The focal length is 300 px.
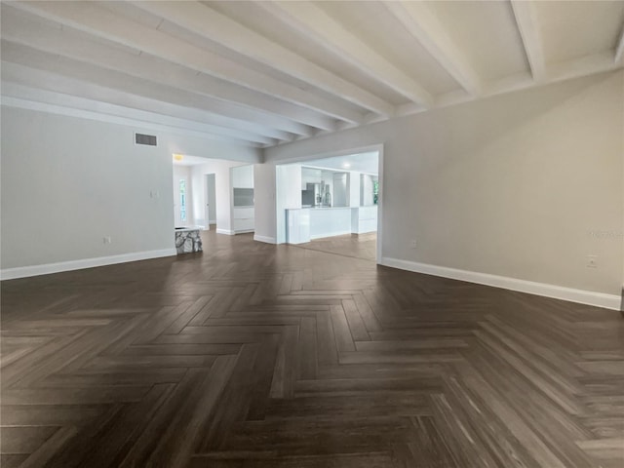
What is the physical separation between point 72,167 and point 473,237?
6.16 m

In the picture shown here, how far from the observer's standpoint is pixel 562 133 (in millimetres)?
3328

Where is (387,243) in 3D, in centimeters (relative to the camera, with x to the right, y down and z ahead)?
(129, 16, 511)

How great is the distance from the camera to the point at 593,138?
315 cm

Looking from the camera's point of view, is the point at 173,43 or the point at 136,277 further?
the point at 136,277

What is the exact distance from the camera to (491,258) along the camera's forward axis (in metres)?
3.96

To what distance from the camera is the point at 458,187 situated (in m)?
4.20

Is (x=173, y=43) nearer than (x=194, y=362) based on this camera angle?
No

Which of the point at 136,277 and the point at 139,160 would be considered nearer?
the point at 136,277

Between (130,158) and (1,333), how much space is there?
12.2 feet

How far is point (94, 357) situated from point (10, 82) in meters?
3.65

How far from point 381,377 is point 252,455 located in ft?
3.04

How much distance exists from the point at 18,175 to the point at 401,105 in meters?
5.70

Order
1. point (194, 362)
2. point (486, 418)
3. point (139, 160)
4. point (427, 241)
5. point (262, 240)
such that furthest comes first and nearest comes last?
1. point (262, 240)
2. point (139, 160)
3. point (427, 241)
4. point (194, 362)
5. point (486, 418)

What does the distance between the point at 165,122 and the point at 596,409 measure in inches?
255

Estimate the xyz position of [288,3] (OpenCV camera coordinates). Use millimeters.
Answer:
(-169, -1636, 2129)

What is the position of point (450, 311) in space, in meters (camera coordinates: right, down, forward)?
(1.41, 0.79, 3.04)

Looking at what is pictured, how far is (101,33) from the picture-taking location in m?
2.42

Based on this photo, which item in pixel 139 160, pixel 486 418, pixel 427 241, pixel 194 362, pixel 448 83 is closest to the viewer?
pixel 486 418

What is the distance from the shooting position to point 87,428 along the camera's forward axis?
4.90ft

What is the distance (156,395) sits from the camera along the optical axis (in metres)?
1.75

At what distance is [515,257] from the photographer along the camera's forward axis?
376 centimetres

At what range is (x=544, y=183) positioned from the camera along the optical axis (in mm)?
3479
